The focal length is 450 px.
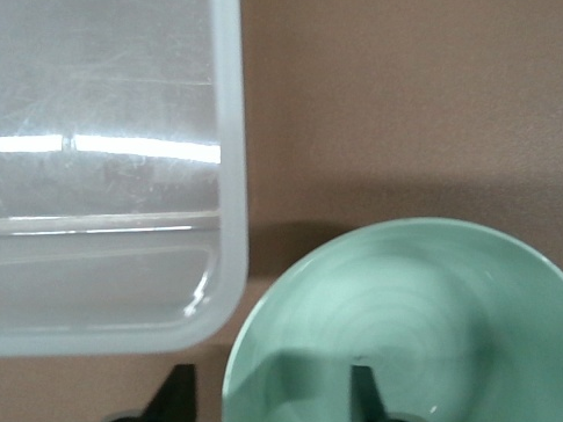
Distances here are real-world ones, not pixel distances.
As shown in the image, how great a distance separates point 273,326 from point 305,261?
4.6 centimetres

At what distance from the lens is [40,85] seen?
0.557 ft

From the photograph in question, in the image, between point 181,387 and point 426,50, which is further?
point 426,50

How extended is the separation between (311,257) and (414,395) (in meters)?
0.09

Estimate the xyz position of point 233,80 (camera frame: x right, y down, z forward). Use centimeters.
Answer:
(-1.0, -2.6, 9.3)

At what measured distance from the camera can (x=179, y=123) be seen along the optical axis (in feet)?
0.56

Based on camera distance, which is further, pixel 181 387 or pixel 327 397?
pixel 327 397

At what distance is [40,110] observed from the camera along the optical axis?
0.17 meters

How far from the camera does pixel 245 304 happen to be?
174 mm

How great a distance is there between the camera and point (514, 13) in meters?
0.17

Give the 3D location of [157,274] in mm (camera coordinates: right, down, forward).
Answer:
(-47, 24, 173)

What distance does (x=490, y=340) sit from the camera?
0.551ft

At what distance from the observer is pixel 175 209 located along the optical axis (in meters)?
0.17

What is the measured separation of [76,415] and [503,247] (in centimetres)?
16.9

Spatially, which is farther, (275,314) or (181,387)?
(275,314)

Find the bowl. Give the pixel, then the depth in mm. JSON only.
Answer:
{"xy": [447, 300], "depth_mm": 170}

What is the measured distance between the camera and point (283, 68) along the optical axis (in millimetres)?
168

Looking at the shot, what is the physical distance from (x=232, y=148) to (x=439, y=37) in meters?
0.12
